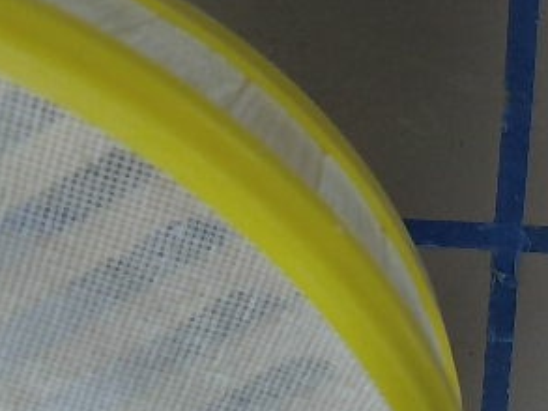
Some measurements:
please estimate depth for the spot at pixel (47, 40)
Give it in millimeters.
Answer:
104 millimeters
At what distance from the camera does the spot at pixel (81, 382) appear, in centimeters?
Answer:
15.8 centimeters
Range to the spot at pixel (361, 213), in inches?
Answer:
5.0 inches
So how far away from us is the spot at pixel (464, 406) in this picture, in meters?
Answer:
0.315 meters
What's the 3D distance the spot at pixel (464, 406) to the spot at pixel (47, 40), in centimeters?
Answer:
25.0 centimeters
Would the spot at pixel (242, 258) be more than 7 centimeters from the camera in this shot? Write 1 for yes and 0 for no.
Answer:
1
